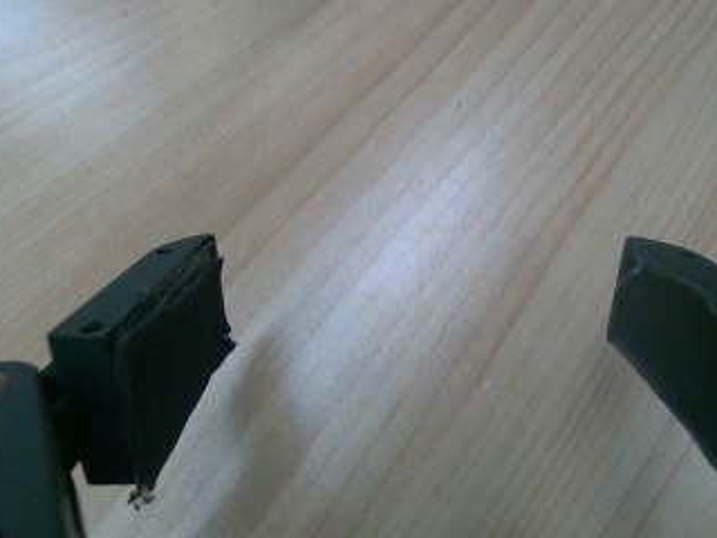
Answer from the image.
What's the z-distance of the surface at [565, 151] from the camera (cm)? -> ~14.0 cm
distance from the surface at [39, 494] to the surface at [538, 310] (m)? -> ~0.105 m
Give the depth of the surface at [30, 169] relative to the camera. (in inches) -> ~5.8 in
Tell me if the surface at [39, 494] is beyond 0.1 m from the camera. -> nope
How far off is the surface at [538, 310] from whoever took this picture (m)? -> ~0.121 m
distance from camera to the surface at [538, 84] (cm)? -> ~15.1 cm
